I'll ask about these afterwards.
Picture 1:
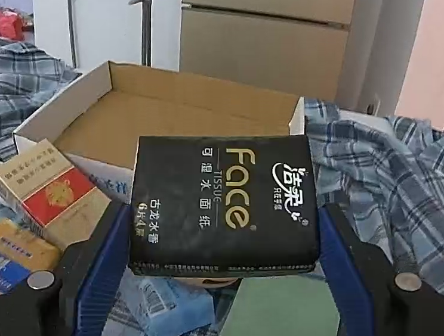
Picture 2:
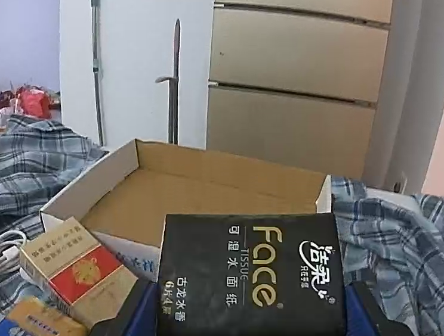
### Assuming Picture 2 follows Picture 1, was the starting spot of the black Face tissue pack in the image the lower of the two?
no

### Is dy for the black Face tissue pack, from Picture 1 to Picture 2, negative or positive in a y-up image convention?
negative

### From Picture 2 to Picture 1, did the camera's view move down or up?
down

